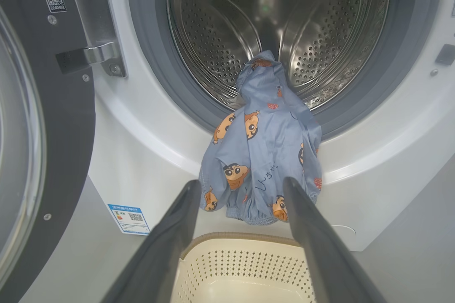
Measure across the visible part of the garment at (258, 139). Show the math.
Real size ≈ 15.5 cm
Opposite edges: (220, 123), (320, 166)
Size in the image = √((320 − 220)² + (166 − 123)²) = 109 px
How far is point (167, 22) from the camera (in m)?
0.249
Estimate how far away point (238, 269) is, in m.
0.410
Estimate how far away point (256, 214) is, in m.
0.292
